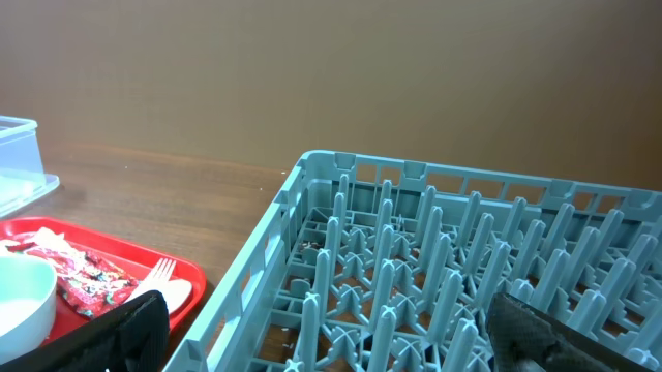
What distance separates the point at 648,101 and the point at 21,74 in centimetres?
111.7

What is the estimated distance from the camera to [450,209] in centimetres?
45.6

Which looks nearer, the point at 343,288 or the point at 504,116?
the point at 343,288

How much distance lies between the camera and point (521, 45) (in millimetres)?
498

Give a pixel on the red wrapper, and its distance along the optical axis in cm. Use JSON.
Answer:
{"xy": [88, 279], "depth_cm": 33.4}

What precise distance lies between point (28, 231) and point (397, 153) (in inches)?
21.26

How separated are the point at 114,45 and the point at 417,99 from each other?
555mm

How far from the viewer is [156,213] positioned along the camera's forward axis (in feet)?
1.580

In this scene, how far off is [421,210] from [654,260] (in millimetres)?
289

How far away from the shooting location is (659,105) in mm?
501

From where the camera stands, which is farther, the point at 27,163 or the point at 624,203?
the point at 27,163

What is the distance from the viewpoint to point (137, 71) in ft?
2.044

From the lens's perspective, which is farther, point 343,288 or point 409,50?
point 409,50

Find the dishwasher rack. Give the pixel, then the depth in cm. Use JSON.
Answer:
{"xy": [434, 258], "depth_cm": 34.2}

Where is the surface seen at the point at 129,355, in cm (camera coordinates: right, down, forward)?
(-4.7, 4.1, 7.9)

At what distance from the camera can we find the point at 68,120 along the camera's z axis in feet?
2.278

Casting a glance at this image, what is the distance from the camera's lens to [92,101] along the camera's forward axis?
0.665m

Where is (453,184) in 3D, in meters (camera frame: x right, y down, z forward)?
(0.176, -0.001, 0.469)

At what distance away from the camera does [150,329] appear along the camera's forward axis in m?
0.086
